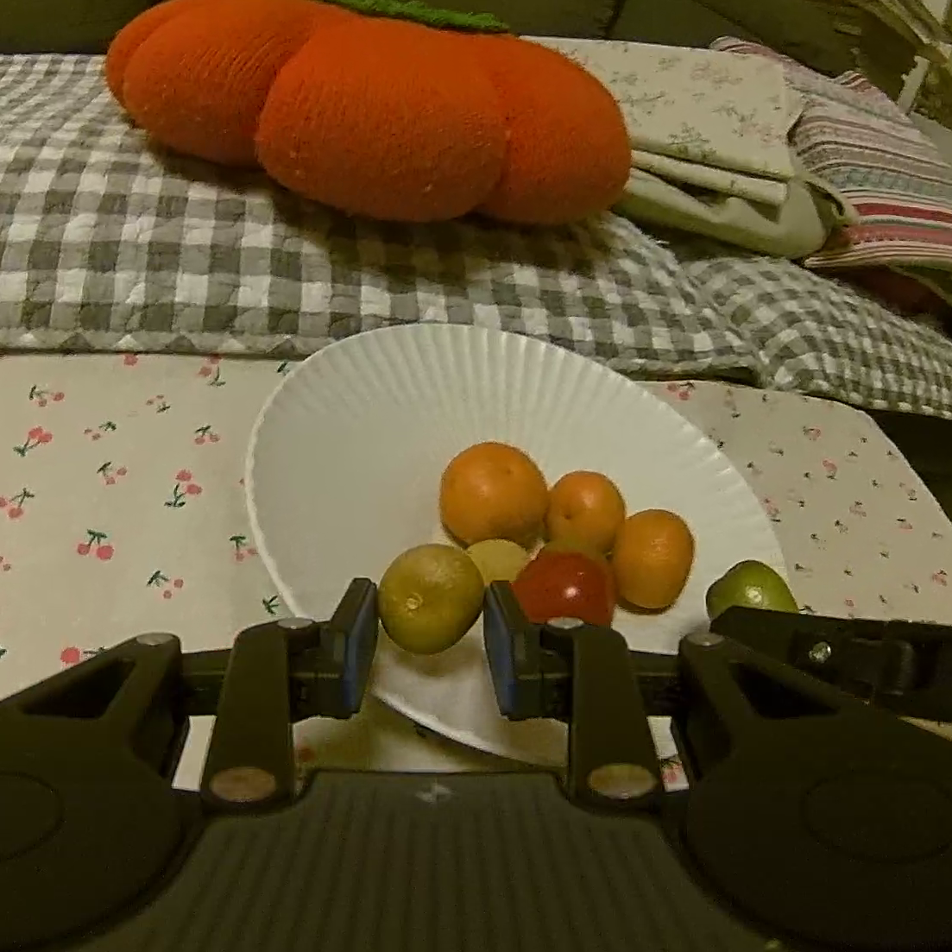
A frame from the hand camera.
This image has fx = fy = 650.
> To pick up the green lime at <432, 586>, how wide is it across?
approximately 2.7 centimetres
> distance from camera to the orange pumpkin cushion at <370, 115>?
approximately 27.7 centimetres
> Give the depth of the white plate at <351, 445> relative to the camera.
approximately 24.6 centimetres
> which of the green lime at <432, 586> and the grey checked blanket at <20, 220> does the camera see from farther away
the grey checked blanket
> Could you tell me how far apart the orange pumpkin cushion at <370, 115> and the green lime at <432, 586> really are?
approximately 23.0 centimetres
